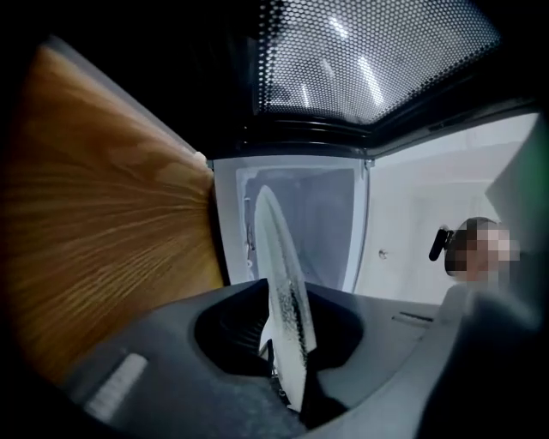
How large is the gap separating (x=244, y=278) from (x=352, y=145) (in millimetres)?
240

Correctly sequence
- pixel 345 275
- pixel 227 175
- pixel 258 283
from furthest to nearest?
pixel 345 275 → pixel 227 175 → pixel 258 283

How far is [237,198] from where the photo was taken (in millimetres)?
161

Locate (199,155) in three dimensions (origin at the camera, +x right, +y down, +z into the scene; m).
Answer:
(-0.098, -0.080, 0.147)

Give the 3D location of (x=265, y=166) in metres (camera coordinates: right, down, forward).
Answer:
(-0.011, -0.063, 0.158)

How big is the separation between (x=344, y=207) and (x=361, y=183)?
0.172 ft

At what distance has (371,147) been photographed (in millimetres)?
129

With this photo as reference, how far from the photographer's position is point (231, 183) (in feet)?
0.512

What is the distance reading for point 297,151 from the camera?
0.133 m

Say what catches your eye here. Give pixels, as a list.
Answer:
- plate [283,291]

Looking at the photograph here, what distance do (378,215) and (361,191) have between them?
52 millimetres

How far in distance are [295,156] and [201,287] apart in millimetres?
216

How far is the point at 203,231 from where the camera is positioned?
16.9 cm

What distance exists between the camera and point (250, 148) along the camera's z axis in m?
0.123

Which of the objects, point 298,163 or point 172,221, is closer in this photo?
point 172,221

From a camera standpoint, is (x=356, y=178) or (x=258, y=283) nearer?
(x=258, y=283)

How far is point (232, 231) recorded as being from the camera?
17.0 centimetres

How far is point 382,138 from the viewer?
0.112 meters
